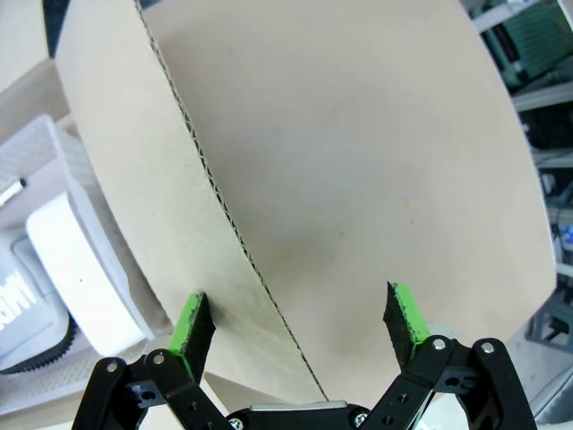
For the log: distance between the basket at [35, 162] and the spot at [458, 133]? A rough figure will do. Reply in plain English. In the real scene, the basket at [35, 162] and the spot at [458, 133] are separated by 0.45 m, point to point.
Please compare the spot at [337, 88] and the spot at [534, 225] and say which is nearer to the camera. Reply in plain English. Of the spot at [337, 88] and the spot at [534, 225], nearest the camera position is the spot at [337, 88].
Could you check if the spot at [302, 270] is closer to the camera than 0.78 m? Yep
From the camera, how far is the basket at [35, 162]? A rough figure will do. Reply in plain English. The basket at [35, 162] lies at roughly 0.24 m from the camera.
Tell me which of the spot at [515, 150] and the spot at [345, 39] sits nearer to the lens. Reply in plain English. In the comparison between the spot at [515, 150] and the spot at [345, 39], the closer to the camera is the spot at [345, 39].
Tell me the distance between the spot at [238, 167] and the spot at [345, 39]. A rough figure will do. Reply in plain English. distance from the spot at [238, 167] to the spot at [345, 39] is roughly 0.17 m
